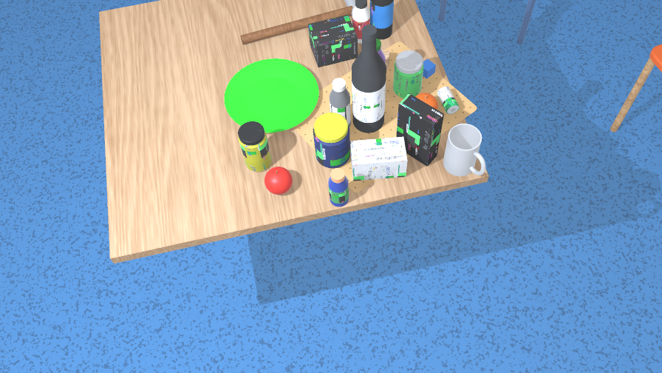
Is the box at pixel (420, 128) or the bottle at pixel (360, 18) the nearer one?
The box
how far behind point (228, 68), depth-wise, is point (399, 203)?
85 cm
I'd like to know which is nearer the camera: point (304, 291) or point (260, 76).
Point (260, 76)
Could you check if point (329, 16) is closer to the camera than 90 cm? Reply YES or NO.
NO
I'd like the distance from the camera to point (594, 203).
246 cm
Compute the norm of the vector from point (260, 76) to the bottle at pixel (360, 18).
29 cm
Along the viewing direction, how far away is point (343, 110)?
146 cm
